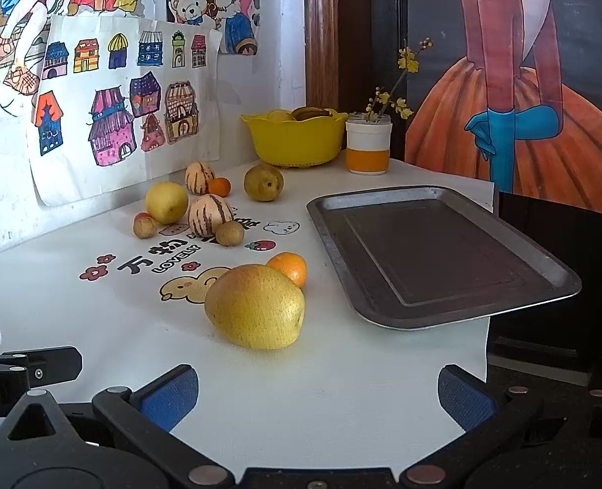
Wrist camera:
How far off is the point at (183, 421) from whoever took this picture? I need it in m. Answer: 0.181
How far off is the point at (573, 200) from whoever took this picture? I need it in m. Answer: 0.791
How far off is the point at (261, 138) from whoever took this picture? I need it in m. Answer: 0.665
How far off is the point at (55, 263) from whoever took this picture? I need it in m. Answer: 0.346
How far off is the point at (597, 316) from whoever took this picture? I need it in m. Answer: 0.852
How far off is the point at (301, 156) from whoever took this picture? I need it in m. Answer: 0.668
